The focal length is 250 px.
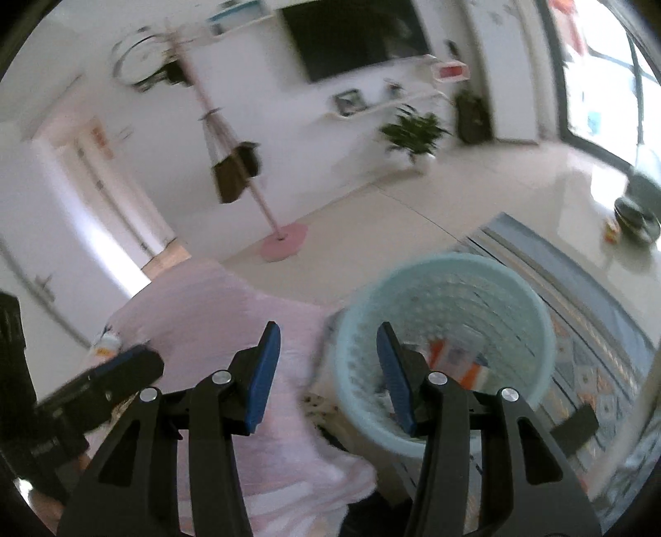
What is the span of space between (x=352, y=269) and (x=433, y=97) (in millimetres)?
1649

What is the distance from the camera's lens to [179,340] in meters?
0.28

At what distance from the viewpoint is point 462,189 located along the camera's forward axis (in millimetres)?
1489

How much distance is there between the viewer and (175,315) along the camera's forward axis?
32.1 centimetres

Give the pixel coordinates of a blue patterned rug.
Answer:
[587,331]

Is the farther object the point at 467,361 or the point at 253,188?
the point at 253,188

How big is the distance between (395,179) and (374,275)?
0.99 m

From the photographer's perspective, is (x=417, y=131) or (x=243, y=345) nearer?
(x=243, y=345)

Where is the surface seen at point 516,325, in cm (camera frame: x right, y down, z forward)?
(25.2, 7.7, 27.1)

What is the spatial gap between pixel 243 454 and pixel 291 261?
1436 millimetres

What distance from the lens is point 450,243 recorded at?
1.22m

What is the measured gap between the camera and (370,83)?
1468mm

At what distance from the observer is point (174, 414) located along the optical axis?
0.06 m

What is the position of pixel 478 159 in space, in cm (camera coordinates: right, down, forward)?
(121.5, -89.4, 169.4)

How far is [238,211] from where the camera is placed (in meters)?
1.72

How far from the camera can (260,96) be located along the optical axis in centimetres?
131.9

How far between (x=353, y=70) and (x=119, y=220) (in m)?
3.08

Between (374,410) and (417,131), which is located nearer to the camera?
(374,410)
